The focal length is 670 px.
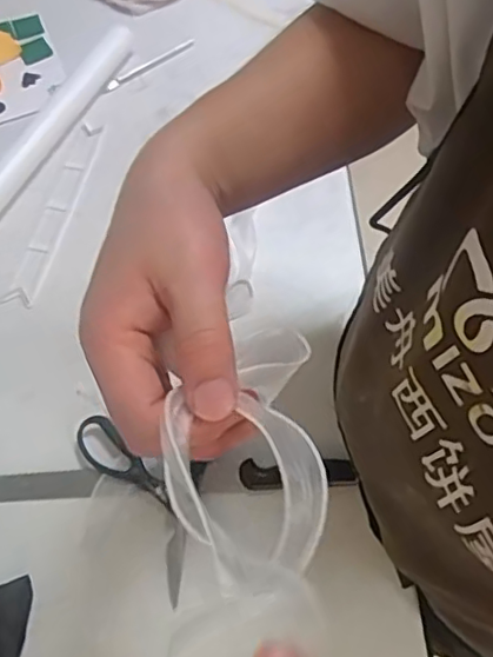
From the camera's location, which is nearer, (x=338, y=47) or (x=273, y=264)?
(x=338, y=47)

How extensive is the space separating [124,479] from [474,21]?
46.2cm

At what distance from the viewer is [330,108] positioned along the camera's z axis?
1.219 feet

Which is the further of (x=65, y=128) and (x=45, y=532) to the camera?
(x=65, y=128)

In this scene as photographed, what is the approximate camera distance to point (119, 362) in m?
0.28

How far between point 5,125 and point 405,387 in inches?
25.19

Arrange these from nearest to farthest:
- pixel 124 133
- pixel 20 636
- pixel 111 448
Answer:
pixel 20 636 < pixel 111 448 < pixel 124 133

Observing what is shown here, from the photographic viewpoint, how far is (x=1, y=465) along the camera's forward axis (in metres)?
0.61

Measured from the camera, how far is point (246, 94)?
1.157 feet

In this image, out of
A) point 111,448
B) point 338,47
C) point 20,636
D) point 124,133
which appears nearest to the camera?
point 338,47

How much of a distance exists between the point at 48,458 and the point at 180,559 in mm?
152

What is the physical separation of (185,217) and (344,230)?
1.407 feet

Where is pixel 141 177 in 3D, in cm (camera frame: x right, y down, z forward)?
(-5.0, -7.3, 31.2)

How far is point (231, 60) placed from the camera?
0.85m

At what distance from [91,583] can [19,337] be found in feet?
0.81

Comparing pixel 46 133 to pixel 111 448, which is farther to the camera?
pixel 46 133

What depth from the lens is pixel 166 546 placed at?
0.57m

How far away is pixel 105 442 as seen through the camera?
0.61 meters

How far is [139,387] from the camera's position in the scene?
0.905 ft

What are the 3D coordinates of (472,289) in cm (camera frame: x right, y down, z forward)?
(9.7, -1.8, 28.7)

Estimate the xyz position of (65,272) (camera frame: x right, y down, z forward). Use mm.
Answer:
(-192, -61, 697)

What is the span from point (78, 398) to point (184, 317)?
0.40 m

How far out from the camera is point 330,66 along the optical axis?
1.217 ft
